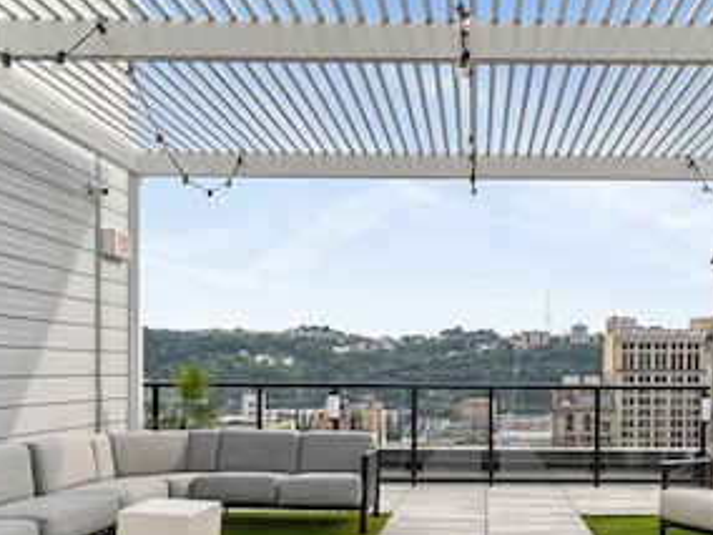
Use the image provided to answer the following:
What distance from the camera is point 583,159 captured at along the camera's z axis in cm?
778

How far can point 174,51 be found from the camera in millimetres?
5393

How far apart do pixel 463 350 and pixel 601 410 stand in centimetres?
172

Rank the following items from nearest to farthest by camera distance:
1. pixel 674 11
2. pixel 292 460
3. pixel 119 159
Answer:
pixel 674 11 < pixel 292 460 < pixel 119 159

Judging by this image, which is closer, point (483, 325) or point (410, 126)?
point (410, 126)

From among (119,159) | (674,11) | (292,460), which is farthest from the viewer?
(119,159)

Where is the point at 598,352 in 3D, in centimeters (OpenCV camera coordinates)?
(282, 99, 895)

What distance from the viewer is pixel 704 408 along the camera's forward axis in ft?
27.1

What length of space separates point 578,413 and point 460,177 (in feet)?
9.72

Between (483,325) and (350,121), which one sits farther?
(483,325)

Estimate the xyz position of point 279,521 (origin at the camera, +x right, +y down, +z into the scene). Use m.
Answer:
(-0.63, 2.15, 6.75)

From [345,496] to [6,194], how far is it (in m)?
3.51

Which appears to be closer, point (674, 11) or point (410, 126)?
point (674, 11)

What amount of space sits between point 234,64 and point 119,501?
3097 millimetres

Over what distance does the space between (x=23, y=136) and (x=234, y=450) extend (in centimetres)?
303

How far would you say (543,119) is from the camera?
7026mm

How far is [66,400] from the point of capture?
7482mm

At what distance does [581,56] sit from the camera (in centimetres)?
489

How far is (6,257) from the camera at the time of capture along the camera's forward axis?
6.83 metres

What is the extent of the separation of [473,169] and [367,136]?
104 cm

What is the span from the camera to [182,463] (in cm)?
692

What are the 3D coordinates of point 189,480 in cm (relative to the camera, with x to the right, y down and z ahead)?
(-125, 166, 631)

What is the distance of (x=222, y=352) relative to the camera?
902cm
